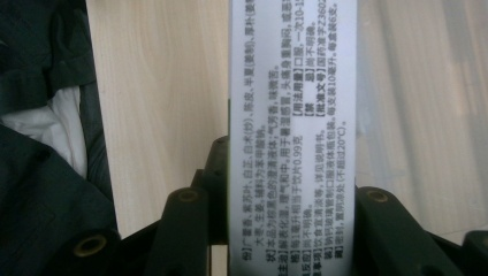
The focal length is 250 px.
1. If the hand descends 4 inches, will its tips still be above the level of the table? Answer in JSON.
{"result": true}
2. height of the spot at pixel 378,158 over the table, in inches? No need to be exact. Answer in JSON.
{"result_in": 0}
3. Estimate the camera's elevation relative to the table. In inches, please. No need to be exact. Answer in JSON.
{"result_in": 10}
